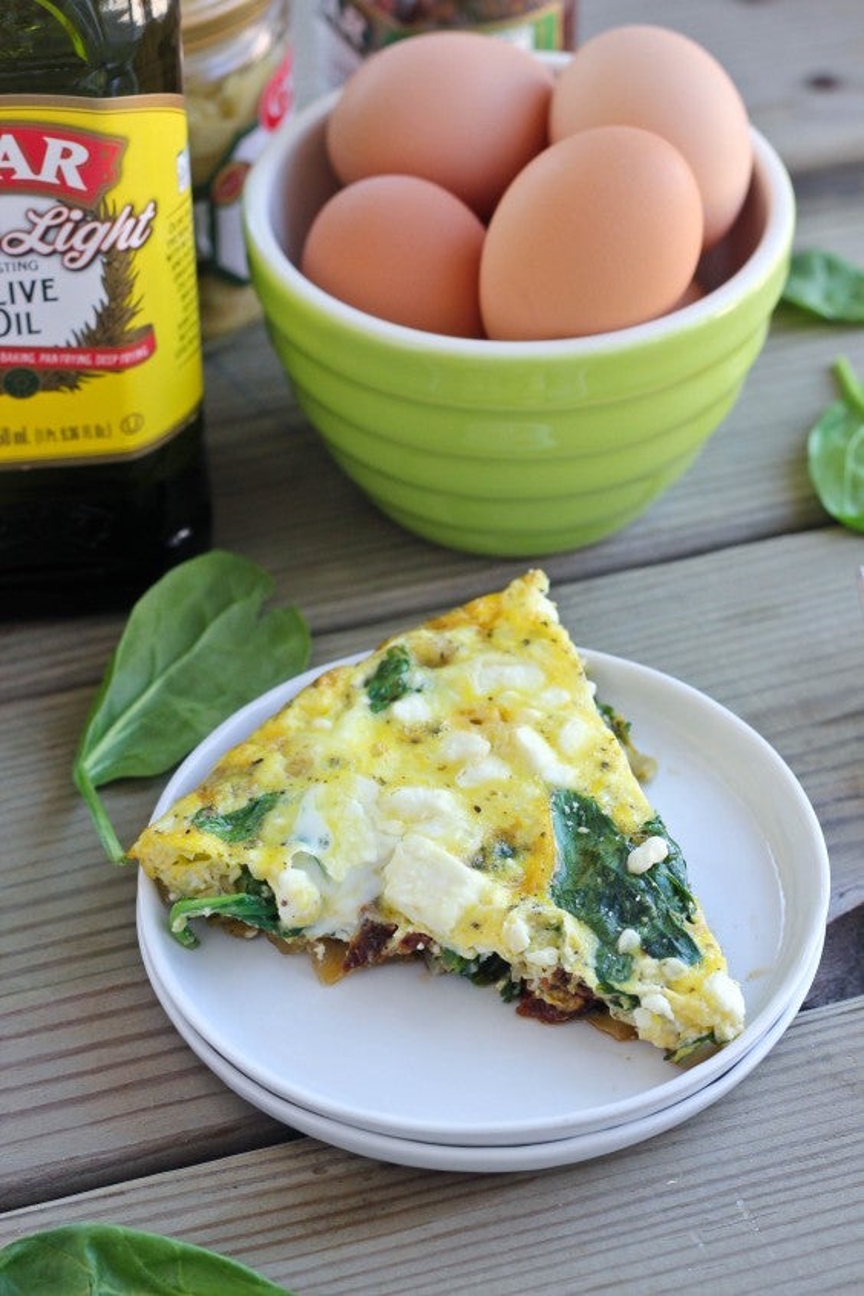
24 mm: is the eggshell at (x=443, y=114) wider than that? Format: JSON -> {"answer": true}
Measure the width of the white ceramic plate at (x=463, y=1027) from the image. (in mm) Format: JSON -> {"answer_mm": 137}
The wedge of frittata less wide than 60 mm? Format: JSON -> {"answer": false}
